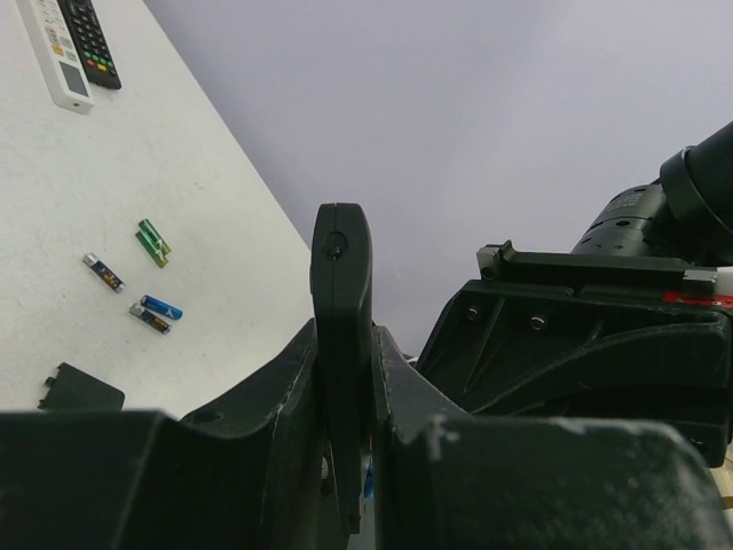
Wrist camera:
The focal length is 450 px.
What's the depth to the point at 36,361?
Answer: 33.0 centimeters
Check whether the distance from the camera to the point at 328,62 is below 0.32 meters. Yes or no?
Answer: no
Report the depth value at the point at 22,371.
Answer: 32.0 centimeters
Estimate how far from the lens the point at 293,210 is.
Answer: 82.5 centimeters
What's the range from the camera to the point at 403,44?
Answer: 69.5 centimeters
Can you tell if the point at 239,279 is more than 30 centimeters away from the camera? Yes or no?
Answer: yes
